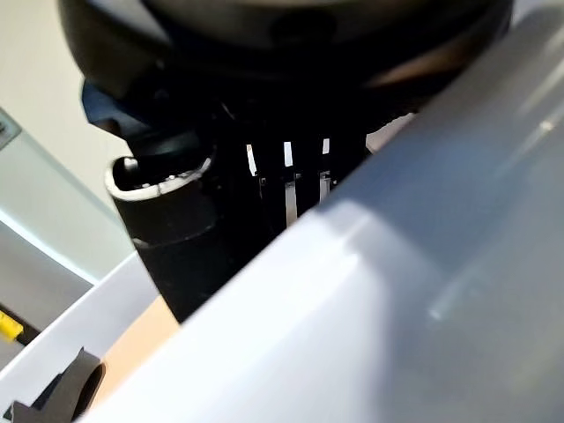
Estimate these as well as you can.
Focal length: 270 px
3D distance between pixel (543,368) and pixel (348,390)	1.9 inches.
distance between pixel (231,316) and pixel (472,321)	2.7 inches.
pixel (221,301) distance to camera	2.8 inches.
depth of pixel (489,122)	1.9 inches.
pixel (545,353) camera range	2.5 inches.
distance from camera to pixel (472,321)	3.0 inches.
pixel (348,390) range from camera	2.4 inches.
pixel (543,368) observed depth	2.5 inches.
